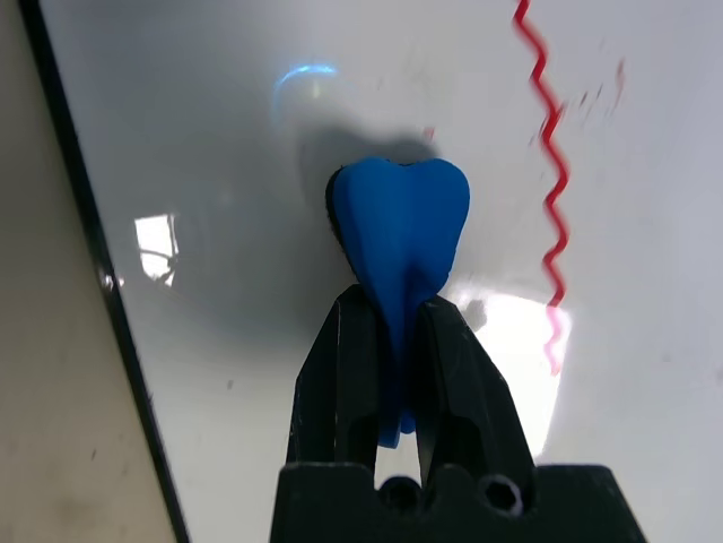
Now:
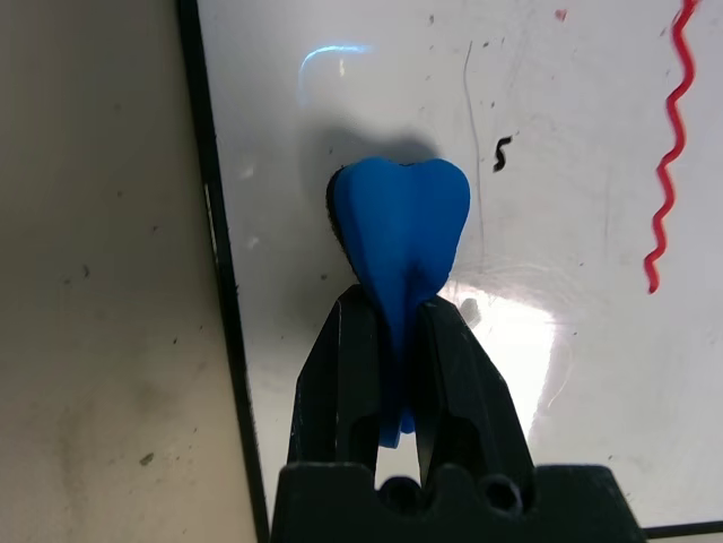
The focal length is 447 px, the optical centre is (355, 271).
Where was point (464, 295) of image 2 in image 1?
hidden
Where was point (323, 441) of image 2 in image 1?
on the gripper
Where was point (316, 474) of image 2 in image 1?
on the gripper
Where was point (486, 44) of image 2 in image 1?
hidden
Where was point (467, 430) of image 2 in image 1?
on the gripper
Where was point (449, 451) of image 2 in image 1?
on the gripper
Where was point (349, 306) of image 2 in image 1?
on the gripper
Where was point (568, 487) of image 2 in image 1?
on the gripper
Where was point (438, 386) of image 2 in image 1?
on the gripper
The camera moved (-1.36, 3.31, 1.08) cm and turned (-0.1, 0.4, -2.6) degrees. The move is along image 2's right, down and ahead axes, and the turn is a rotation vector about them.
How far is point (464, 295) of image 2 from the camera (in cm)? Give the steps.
Same point in image 1: hidden, so can't triangulate
Estimated depth ≈ 14.2 cm
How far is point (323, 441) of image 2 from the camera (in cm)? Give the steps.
Same point in image 1: it moves with the camera, so can't triangulate
Estimated depth ≈ 7.4 cm
